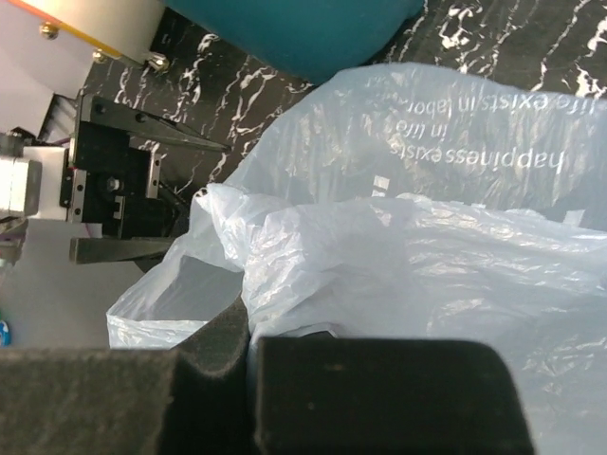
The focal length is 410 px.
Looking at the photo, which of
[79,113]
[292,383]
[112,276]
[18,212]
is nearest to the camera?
[292,383]

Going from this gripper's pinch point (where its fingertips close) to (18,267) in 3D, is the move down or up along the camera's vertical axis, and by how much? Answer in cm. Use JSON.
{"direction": "down", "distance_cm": 6.2}

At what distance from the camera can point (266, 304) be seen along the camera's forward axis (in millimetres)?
106

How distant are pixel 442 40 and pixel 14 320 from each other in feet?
2.942

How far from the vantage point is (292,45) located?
364 millimetres

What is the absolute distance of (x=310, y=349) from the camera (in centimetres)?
3.4

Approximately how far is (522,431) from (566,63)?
0.421 m

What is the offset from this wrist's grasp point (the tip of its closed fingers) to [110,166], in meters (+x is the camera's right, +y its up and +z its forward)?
(-0.156, 0.073, 0.204)

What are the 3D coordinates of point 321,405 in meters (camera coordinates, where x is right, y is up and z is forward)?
(0.001, -0.013, 0.030)

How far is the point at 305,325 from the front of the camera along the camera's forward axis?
9.4 centimetres

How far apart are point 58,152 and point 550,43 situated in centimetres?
43.2

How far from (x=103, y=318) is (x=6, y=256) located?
0.345m

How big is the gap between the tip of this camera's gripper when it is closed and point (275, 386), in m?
0.117

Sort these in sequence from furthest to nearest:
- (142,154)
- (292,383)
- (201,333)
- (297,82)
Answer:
(297,82)
(142,154)
(201,333)
(292,383)

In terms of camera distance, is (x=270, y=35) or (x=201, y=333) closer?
(x=201, y=333)

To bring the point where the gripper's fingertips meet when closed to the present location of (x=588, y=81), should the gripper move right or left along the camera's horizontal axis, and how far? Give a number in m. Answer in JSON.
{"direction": "right", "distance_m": 0.252}

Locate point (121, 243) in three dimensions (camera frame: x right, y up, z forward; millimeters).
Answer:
(-156, -13, 347)

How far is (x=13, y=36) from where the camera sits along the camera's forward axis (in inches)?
26.22

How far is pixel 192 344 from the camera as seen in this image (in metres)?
0.081

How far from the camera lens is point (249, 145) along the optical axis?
526 mm

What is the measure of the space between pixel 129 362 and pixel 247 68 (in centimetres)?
55.6

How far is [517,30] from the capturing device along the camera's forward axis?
381mm

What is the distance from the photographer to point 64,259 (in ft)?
2.365

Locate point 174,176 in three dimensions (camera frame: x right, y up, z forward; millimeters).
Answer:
(-188, 74, 593)

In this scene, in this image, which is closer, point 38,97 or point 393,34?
point 393,34

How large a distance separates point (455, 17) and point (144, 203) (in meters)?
0.355
